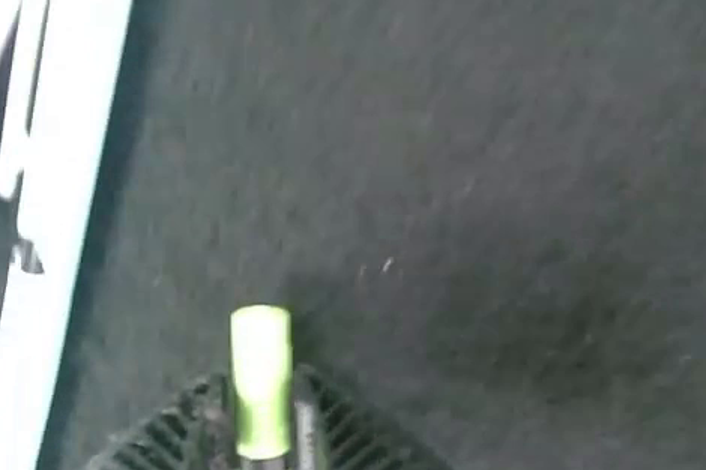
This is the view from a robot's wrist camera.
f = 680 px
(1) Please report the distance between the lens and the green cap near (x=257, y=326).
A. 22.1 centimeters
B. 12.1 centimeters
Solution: B
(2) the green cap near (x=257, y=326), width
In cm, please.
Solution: 1.0 centimeters
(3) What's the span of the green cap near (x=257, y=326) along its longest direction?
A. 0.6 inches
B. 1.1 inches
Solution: B
